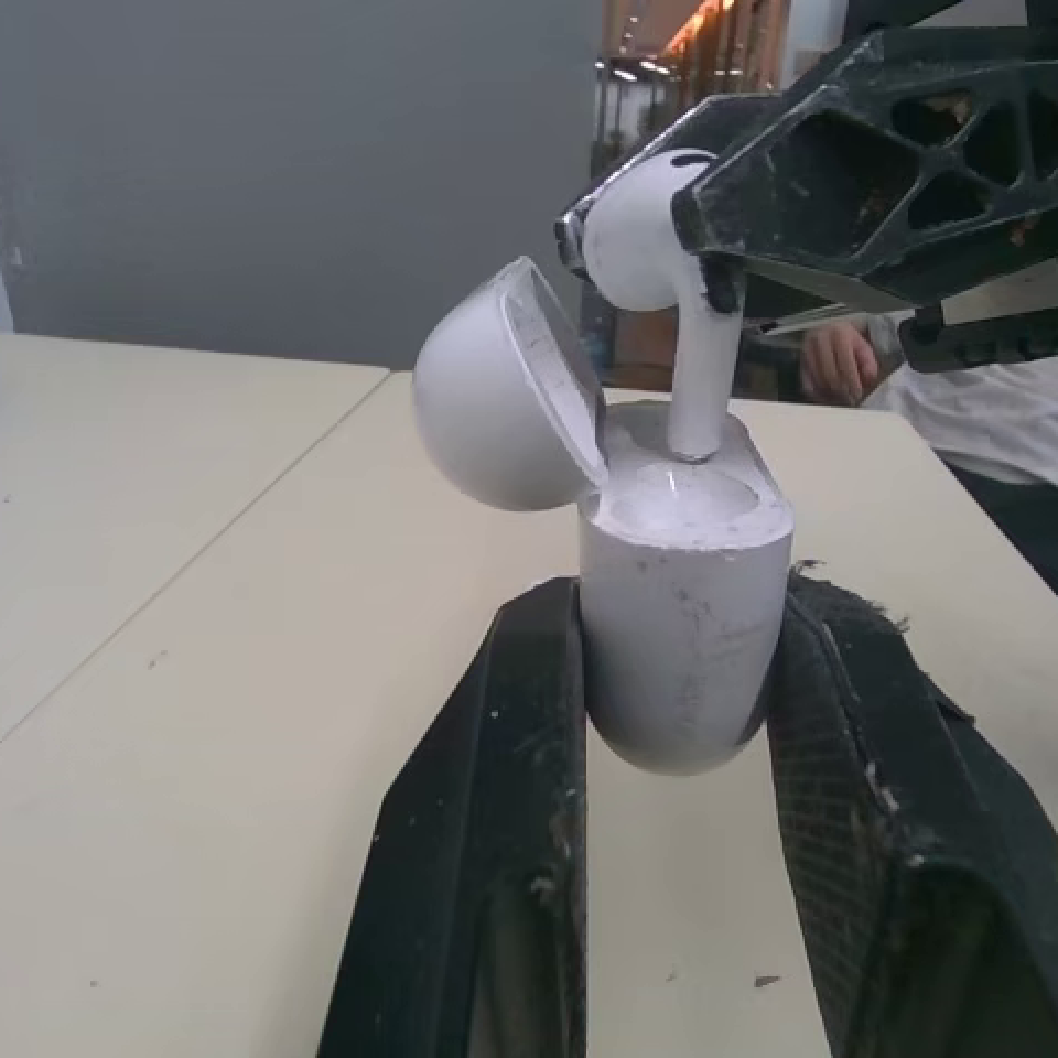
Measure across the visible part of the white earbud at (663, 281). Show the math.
Real size: about 2.7 cm
Endpoints: (640, 164), (698, 460)
Size in pixels = sqrt((698 - 640)^2 + (460 - 164)^2) = 302 px
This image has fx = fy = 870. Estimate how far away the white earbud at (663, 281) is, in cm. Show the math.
Distance from the camera = focal length * real size / size in pixels = 870 * 2.7 / 302 = 7.8 cm
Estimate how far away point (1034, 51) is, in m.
0.084
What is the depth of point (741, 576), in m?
0.075
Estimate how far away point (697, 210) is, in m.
0.071
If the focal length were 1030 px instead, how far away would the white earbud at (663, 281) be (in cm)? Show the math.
Distance from the camera = focal length * real size / size in pixels = 1030 * 2.7 / 302 = 9.2 cm
